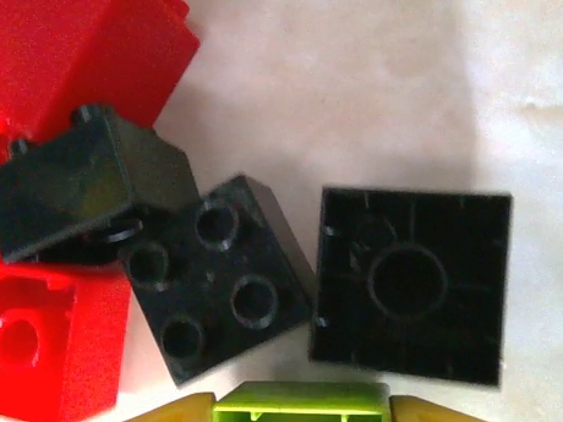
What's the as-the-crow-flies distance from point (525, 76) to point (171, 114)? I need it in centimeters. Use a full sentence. The Euclidean distance from point (525, 76) to point (171, 114) measures 8.2 centimetres.
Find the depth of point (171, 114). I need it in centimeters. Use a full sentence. From the lens, point (171, 114) is about 12.3 centimetres away.
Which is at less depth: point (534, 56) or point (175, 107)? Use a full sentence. Weighing point (534, 56) against point (175, 107) for camera distance, the nearer is point (534, 56).
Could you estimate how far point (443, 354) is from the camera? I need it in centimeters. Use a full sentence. The estimated depth of point (443, 354) from the camera is 7.7 centimetres.
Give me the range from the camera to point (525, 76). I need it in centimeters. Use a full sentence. From the lens, point (525, 76) is about 10.1 centimetres away.
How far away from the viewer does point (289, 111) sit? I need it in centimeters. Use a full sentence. The camera is separated from point (289, 111) by 11.4 centimetres.
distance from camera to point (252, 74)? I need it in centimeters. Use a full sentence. Point (252, 74) sits 11.8 centimetres from the camera.
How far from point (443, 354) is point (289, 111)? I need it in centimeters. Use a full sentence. Between point (289, 111) and point (443, 354), the distance is 6.5 centimetres.
